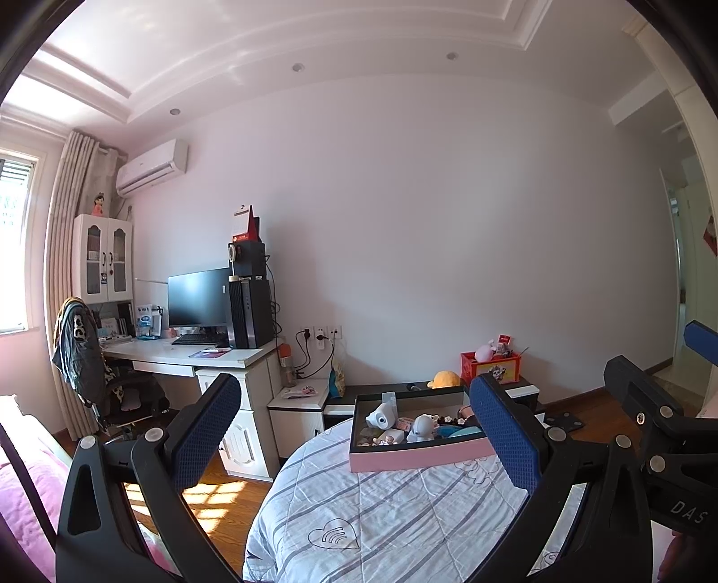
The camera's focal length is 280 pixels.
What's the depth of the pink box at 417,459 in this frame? 41.9 centimeters.
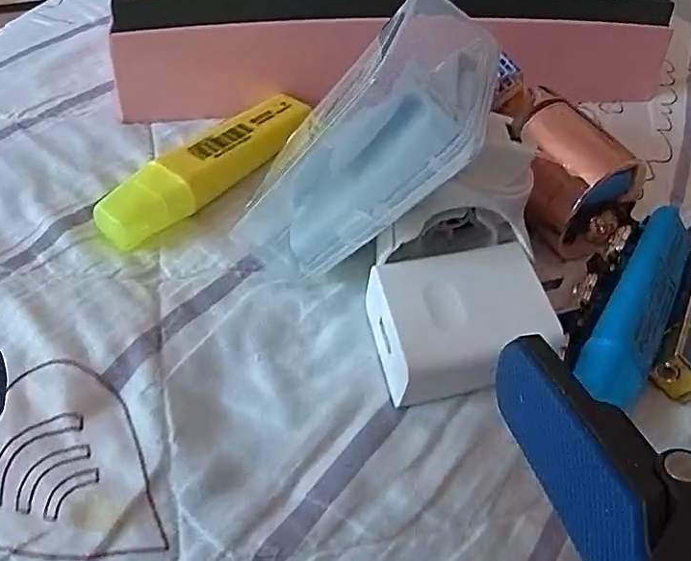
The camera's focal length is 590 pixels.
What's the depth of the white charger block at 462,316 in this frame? 16.6 centimeters.
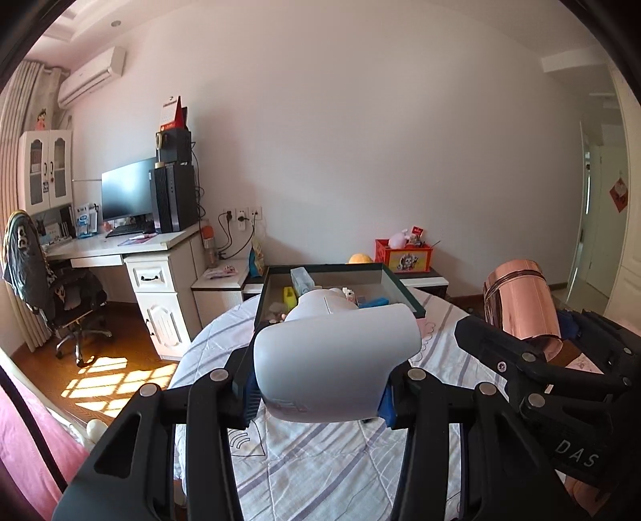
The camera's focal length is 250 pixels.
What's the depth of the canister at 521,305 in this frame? 9.4 centimeters.
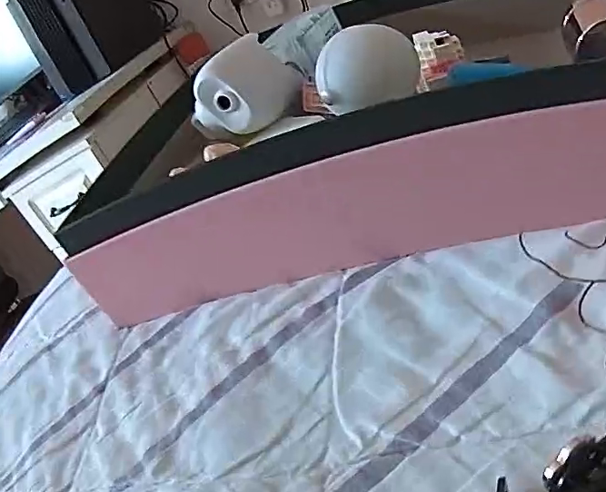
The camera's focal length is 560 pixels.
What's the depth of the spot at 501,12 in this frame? 35.0 centimeters.
